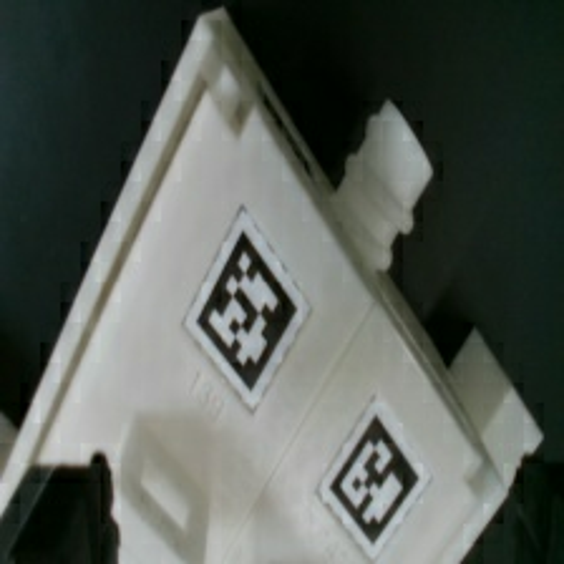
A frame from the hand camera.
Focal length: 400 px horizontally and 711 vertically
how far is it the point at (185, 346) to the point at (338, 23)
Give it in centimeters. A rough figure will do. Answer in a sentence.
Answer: As the crow flies, the point at (185, 346) to the point at (338, 23) is 9cm.
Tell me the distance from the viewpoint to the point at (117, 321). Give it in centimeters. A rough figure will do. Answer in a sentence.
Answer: Looking through the camera, the point at (117, 321) is about 11cm away.
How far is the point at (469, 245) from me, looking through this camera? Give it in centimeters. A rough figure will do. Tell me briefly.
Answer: The point at (469, 245) sits 17cm from the camera.
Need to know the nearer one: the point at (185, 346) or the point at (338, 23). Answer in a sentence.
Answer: Between the point at (185, 346) and the point at (338, 23), the one that comes first in depth is the point at (185, 346).
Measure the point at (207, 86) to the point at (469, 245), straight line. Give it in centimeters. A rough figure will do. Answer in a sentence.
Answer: The point at (207, 86) and the point at (469, 245) sit about 12cm from each other.
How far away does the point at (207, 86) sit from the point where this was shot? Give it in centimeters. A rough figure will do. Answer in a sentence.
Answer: The z-distance from the camera to the point at (207, 86) is 10cm.
